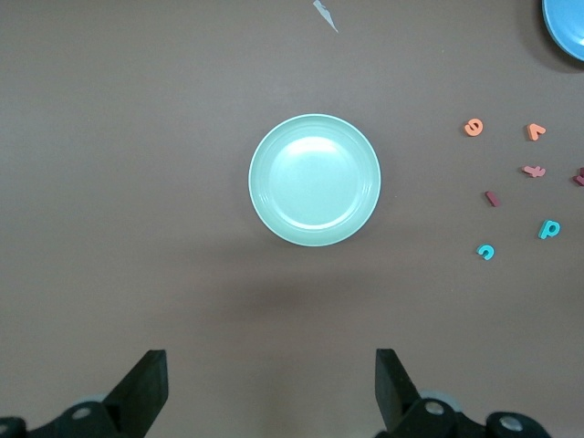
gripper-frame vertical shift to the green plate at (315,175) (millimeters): 101 up
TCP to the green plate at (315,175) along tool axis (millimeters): 391
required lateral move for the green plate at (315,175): right
